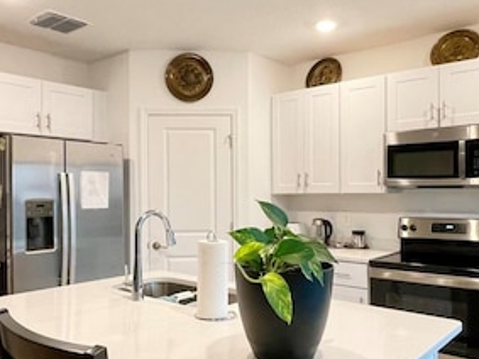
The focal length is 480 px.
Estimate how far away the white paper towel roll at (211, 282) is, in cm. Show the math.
Edge pixels: (213, 234), (210, 320)
Real size ≈ 31.0 cm
Size in pixels = √((213 - 210)² + (320 - 234)²) = 86 px
Distance from the camera = focal length × real size / size in pixels = 480 × 31.0 / 86 = 173.0 cm
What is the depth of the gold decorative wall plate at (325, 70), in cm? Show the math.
Edge pixels: (306, 74), (342, 74)
Real size ≈ 31.6 cm
Size in pixels = 342 - 306 = 36 px
Distance from the camera = focal length × real size / size in pixels = 480 × 31.6 / 36 = 421.3 cm
